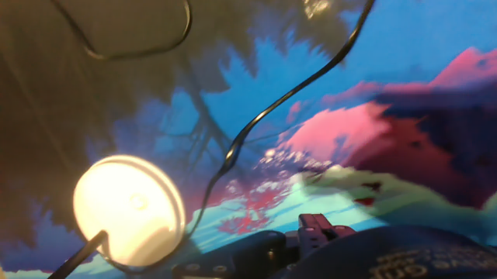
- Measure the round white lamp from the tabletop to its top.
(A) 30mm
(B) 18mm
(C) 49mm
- (A)
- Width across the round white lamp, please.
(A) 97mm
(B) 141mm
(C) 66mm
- (B)
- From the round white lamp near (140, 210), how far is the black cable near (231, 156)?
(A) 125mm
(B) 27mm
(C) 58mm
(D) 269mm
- (A)
